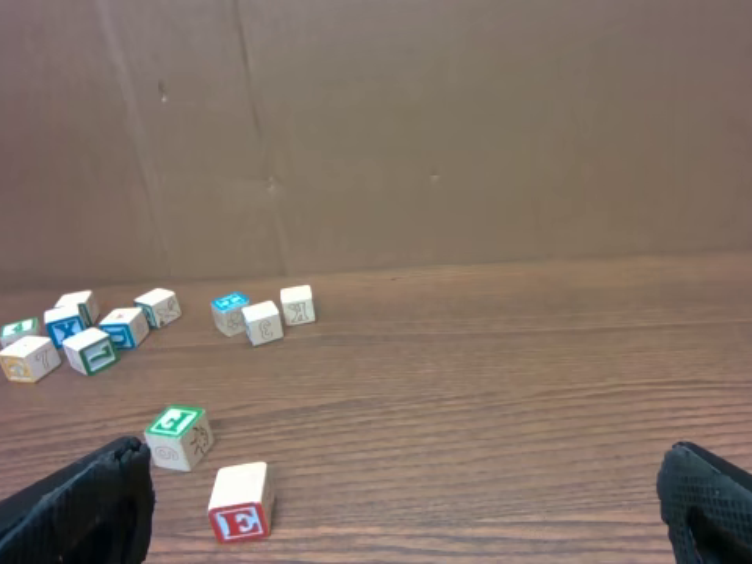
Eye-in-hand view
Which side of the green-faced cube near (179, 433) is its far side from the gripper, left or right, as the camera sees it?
left
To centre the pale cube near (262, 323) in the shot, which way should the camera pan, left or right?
left
